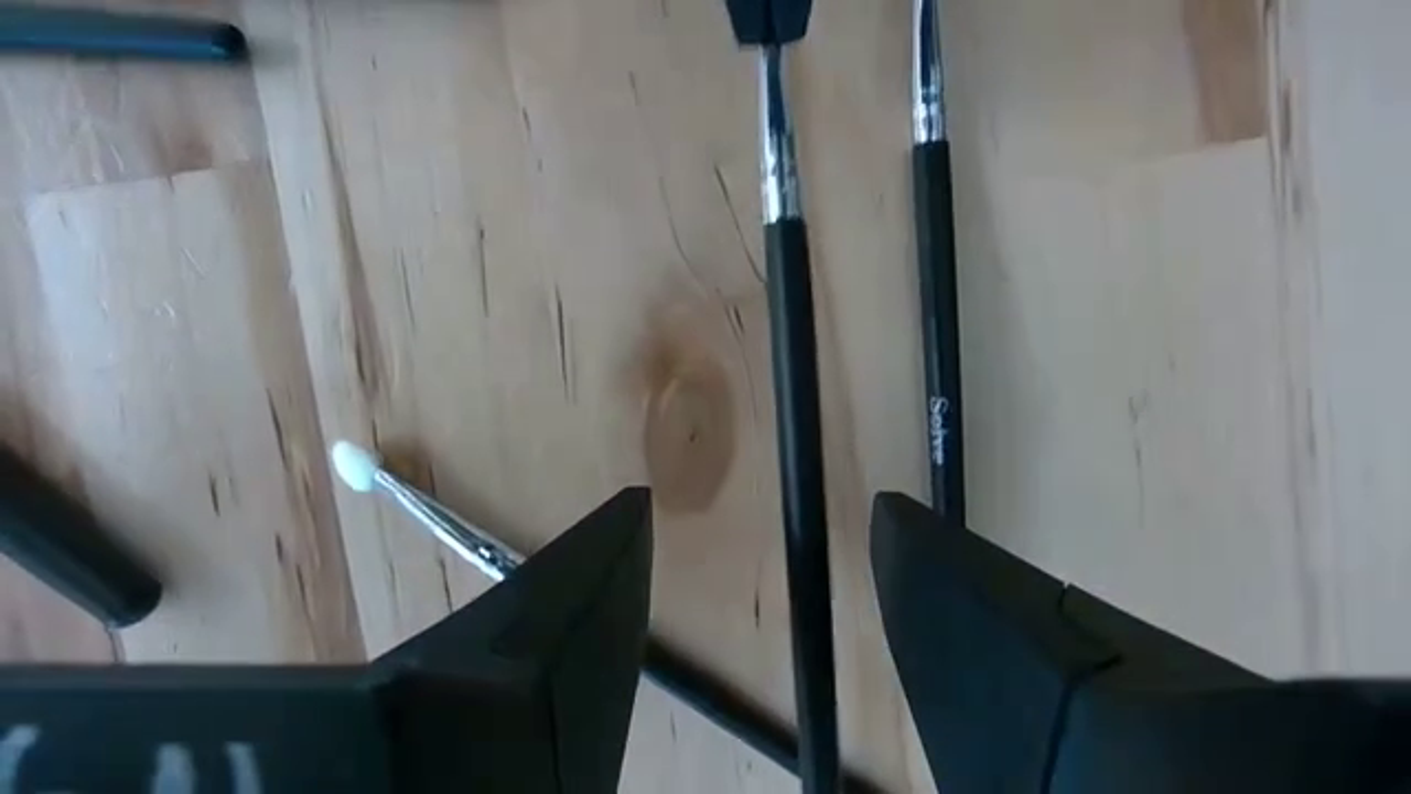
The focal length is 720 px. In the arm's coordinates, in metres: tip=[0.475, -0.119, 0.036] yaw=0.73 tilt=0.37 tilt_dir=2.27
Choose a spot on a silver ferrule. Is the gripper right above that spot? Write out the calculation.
Silver ferrule: pixel (457, 532)
Spot straight below the gripper: (766, 511)
Gap right in the picture ≈ -0.056 m
Gap up in the picture ≈ -0.004 m
Picture right, in the arm's axes = (cos(yaw), sin(yaw)) = (cos(0.73), sin(0.73)) = (0.745, 0.667)
Picture up, in the arm's axes = (-sin(yaw), cos(yaw)) = (-0.667, 0.745)
Move = gap right · picture right + gap up · picture up = -0.056 · (0.745, 0.667) + (-0.004) · (-0.667, 0.745) = (-0.039, -0.040) m
New position = tip + move = (0.475, -0.119) + (-0.039, -0.040) = (0.436, -0.159) m
Length of the move = √((-0.039)² + (-0.040)²) = 0.056 m
Lined up (within 0.02 m)? 0.056 ≥ 0.02, so no
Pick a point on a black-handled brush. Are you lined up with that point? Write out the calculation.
Black-handled brush: pixel (929, 78)
Spot straight below the gripper: (766, 511)
Gap right in the picture ≈ 0.028 m
Gap up in the picture ≈ 0.074 m
Picture right, in the arm's axes = (cos(yaw), sin(yaw)) = (cos(0.73), sin(0.73)) = (0.745, 0.667)
Picture up, in the arm's axes = (-sin(yaw), cos(yaw)) = (-0.667, 0.745)
Move = gap right · picture right + gap up · picture up = 0.028 · (0.745, 0.667) + 0.074 · (-0.667, 0.745) = (-0.028, 0.074) m
New position = tip + move = (0.475, -0.119) + (-0.028, 0.074) = (0.447, -0.045) m
Length of the move = √((-0.028)² + 0.074²) = 0.079 m
Lined up (within 0.02 m)? 0.079 ≥ 0.02, so no
